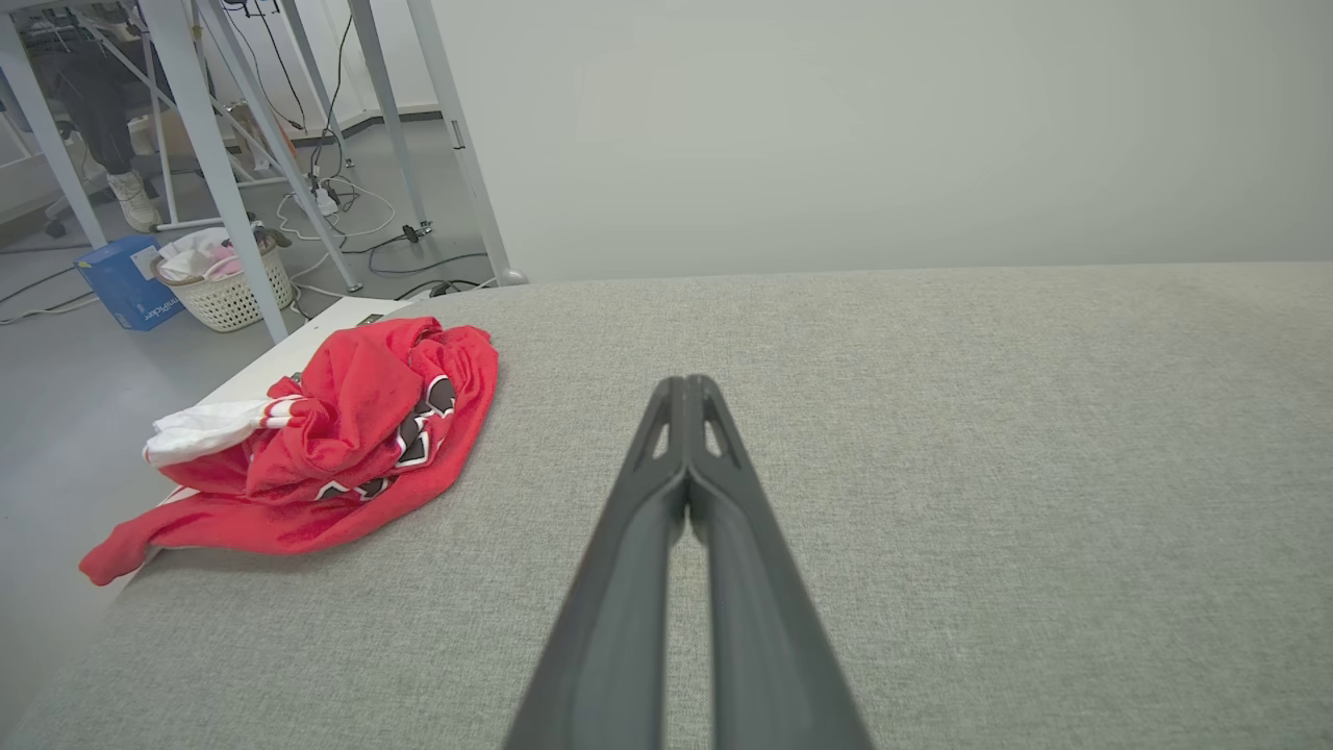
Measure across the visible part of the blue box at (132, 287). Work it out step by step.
Real size ~ 21.6 cm
Opposite edges: (110, 242), (152, 327)
Size in pixels = sqrt((152 - 110)**2 + (327 - 242)**2) = 95 px
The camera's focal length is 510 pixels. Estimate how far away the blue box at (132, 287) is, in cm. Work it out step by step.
Depth = focal length * real size / size in pixels = 510 * 21.6 / 95 = 116.0 cm
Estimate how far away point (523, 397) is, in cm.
33.4
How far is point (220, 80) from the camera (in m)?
1.969
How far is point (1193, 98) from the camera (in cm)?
48.9
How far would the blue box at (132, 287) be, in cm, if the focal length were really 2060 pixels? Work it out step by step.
Depth = focal length * real size / size in pixels = 2060 * 21.6 / 95 = 468.4 cm
